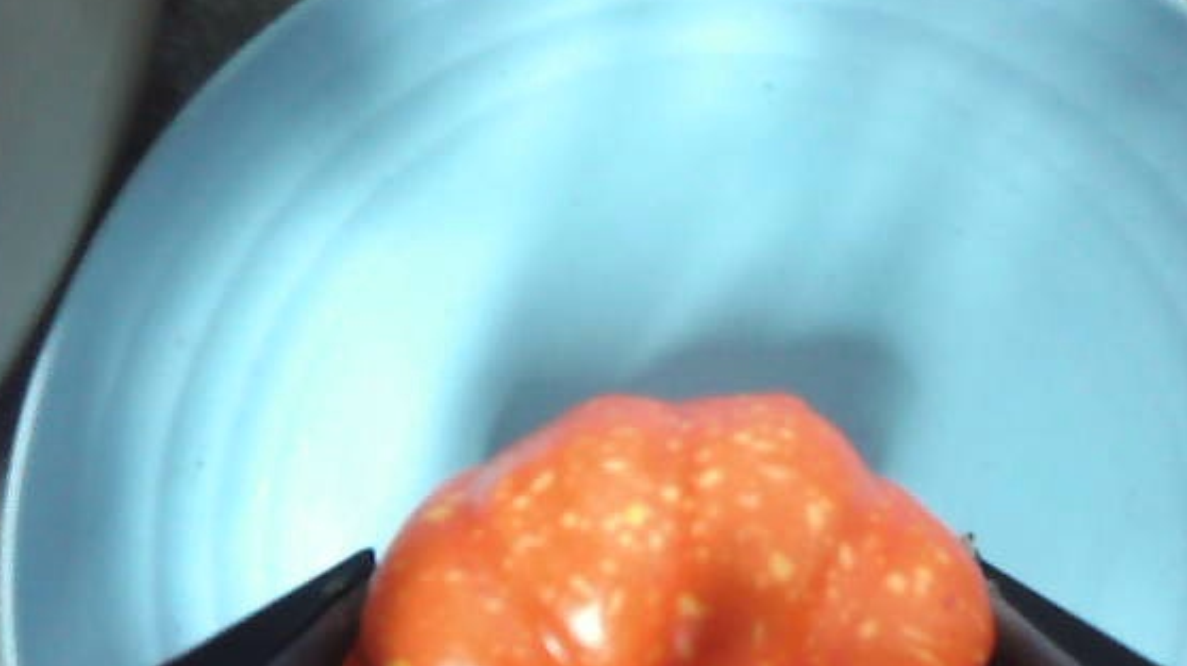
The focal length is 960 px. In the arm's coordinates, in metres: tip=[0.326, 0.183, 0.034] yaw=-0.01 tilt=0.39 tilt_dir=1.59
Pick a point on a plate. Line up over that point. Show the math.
Plate: at (671, 162)
Where the gripper would land: (665, 576)
Gap right in the picture ≈ -0.001 m
Gap up in the picture ≈ 0.063 m
Picture right, in the arm's axes = (cos(yaw), sin(yaw)) = (cos(-0.01), sin(-0.01)) = (1.000, -0.010)
Picture up, in the arm's axes = (-sin(yaw), cos(yaw)) = (0.010, 1.000)
Move = gap right · picture right + gap up · picture up = -0.001 · (1.000, -0.010) + 0.063 · (0.010, 1.000) = (0.000, 0.063) m
New position = tip + move = (0.326, 0.183) + (0.000, 0.063) = (0.326, 0.246) m
Length of the move = √(0.000² + 0.063²) = 0.063 m
Lined up before moving (within 0.02 m)? 0.063 ≥ 0.02, so no
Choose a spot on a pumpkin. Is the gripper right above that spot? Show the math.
Pumpkin: at (671, 609)
Where the gripper would land: (665, 576)
Gap right in the picture ≈ 0.000 m
Gap up in the picture ≈ 0.004 m
Picture right, in the arm's axes = (cos(yaw), sin(yaw)) = (cos(-0.01), sin(-0.01)) = (1.000, -0.010)
Picture up, in the arm's axes = (-sin(yaw), cos(yaw)) = (0.010, 1.000)
Move = gap right · picture right + gap up · picture up = 0.000 · (1.000, -0.010) + 0.004 · (0.010, 1.000) = (0.000, 0.004) m
New position = tip + move = (0.326, 0.183) + (0.000, 0.004) = (0.326, 0.187) m
Length of the move = √(0.000² + 0.004²) = 0.004 m
Lined up (within 0.02 m)? 0.004 < 0.02, so yes
